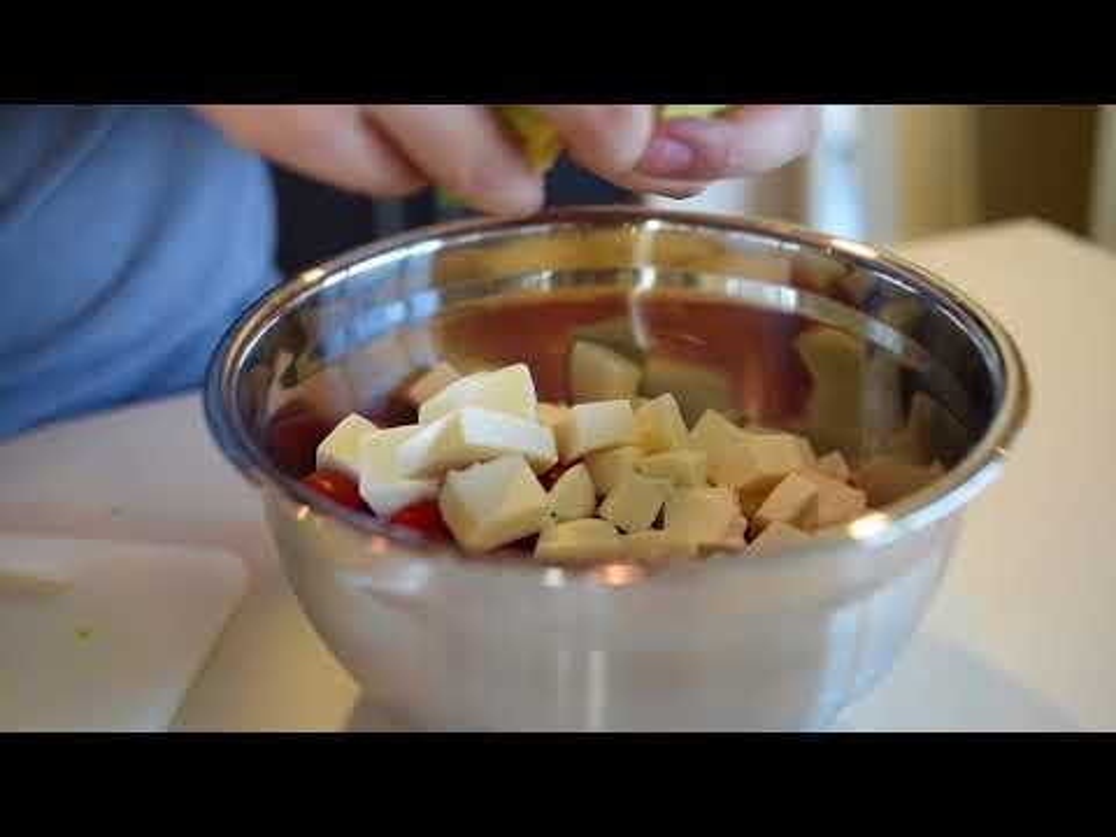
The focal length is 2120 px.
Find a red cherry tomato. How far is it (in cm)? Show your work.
Position in the image: (335, 489)
Edge pixels: (310, 475), (366, 508)
Apparent span = sqrt((366 - 310)**2 + (508 - 475)**2) = 65 px
True span ~ 1.8 cm
Depth = focal length * true span / apparent span = 2120 * 1.8 / 65 = 58.7 cm
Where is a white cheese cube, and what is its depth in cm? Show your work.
Position in the image: (475, 442)
Edge pixels: (401, 449), (552, 435)
Apparent span = sqrt((552 - 401)**2 + (449 - 435)**2) = 152 px
True span ~ 4.3 cm
Depth = focal length * true span / apparent span = 2120 * 4.3 / 152 = 60.0 cm
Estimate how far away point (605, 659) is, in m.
0.511
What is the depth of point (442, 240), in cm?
65.7
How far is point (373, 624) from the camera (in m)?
0.526
